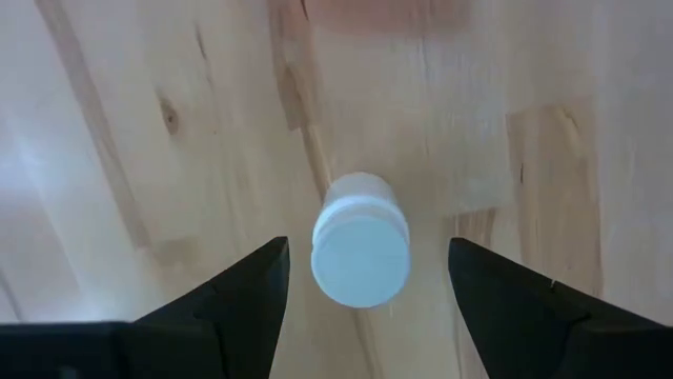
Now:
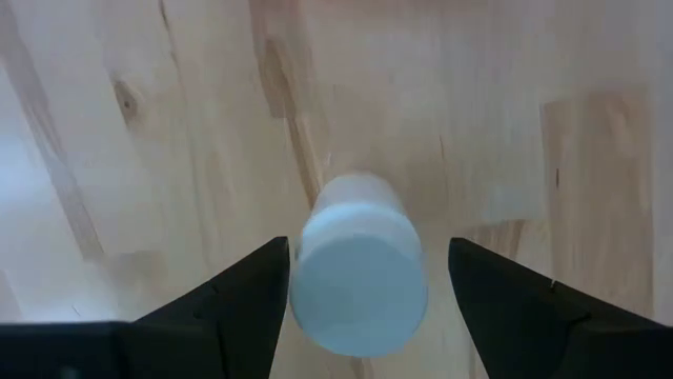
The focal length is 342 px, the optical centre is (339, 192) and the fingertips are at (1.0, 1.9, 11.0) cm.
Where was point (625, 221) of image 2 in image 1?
[577, 210]
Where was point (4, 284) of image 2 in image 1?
[67, 266]
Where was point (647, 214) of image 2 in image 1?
[595, 205]
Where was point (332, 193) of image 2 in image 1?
[339, 188]
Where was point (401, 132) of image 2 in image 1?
[393, 137]
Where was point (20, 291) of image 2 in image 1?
[80, 270]
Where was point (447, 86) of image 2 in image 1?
[430, 99]
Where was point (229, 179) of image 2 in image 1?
[255, 180]
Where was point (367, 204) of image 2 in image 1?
[367, 198]
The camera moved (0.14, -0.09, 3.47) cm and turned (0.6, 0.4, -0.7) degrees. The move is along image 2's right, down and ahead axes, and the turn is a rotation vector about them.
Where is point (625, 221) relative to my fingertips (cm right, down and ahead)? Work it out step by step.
Match in image 1: (577, 210)
Lens distortion: small
Corrected for the turn = (577, 210) rotated by (-0.6, -0.4, 0.7) degrees = (573, 216)
Shift in x = 573 - 625 = -52 px
Pixels from centre = 573 - 339 = 234 px
Depth = (focal length * move right - pixels from centre * move ahead) / shift = (342 * 0.14 - 234 * 3.47) / (-52) = (47.88 - 811.98) / (-52) = -764.1 / (-52) = 14.7 cm
Right of the camera ~ 12.5 cm
Down from the camera ~ 1.3 cm
Offset = (right, down, depth) - fingertips = (12.5, 1.3, 14.7) - (1.0, 1.9, 11.0) = (11.5, -0.6, 3.7) cm
Between the fingers? no
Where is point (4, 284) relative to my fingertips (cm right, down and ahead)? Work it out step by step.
Match in image 1: (67, 266)
Lens distortion: small
Corrected for the turn = (67, 266) rotated by (-0.6, -0.4, 0.7) degrees = (62, 267)
Shift in x = 62 - 4 = 58 px
Pixels from centre = 62 - 339 = -277 px
Depth = (focal length * move right - pixels from centre * move ahead) / shift = (342 * 0.14 - (-277) * 3.47) / 58 = (47.88 - (-961.19)) / 58 = 1009.07 / 58 = 17.4 cm
Right of the camera ~ -17.3 cm
Down from the camera ~ 4.7 cm
Offset = (right, down, depth) - fingertips = (-17.3, 4.7, 17.4) - (1.0, 1.9, 11.0) = (-18.3, 2.8, 6.4) cm
Between the fingers? no
